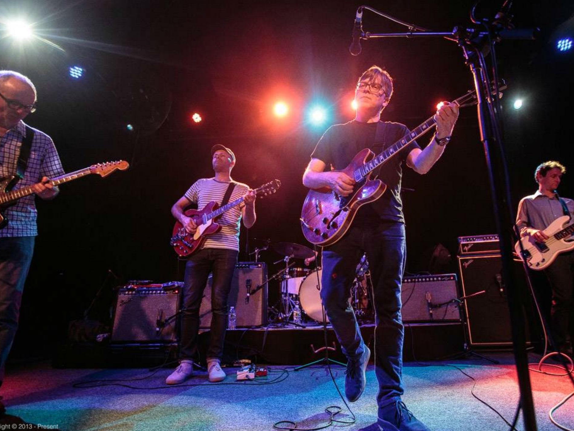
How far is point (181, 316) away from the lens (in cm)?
508

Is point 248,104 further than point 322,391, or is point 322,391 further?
point 248,104

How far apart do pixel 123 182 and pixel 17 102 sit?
5.16 meters

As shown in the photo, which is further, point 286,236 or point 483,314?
point 286,236

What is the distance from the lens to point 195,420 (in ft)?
8.13

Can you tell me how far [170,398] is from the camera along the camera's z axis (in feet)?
10.2

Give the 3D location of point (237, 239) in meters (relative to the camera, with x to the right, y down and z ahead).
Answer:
(-0.66, 0.32, 4.48)

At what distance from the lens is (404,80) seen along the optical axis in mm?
7222

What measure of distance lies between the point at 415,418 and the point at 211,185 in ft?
11.5

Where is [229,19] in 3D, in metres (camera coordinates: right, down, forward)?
(-1.04, -3.51, 5.96)

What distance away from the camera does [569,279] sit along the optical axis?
486 centimetres

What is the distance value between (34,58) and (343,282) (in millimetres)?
6665

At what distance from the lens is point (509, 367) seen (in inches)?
161

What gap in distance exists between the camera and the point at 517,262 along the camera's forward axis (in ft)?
18.7

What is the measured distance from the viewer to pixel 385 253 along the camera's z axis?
2372 millimetres

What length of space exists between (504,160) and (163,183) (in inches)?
313

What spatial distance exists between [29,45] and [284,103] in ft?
16.1

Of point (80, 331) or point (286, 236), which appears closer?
point (80, 331)

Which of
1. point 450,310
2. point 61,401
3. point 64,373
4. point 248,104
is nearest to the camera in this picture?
point 61,401

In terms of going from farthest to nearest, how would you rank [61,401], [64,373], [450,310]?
1. [450,310]
2. [64,373]
3. [61,401]

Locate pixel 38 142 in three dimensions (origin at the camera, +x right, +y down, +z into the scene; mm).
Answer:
(-2336, -684, 3097)

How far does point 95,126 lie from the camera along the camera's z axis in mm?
6821

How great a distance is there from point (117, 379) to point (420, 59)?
7422mm
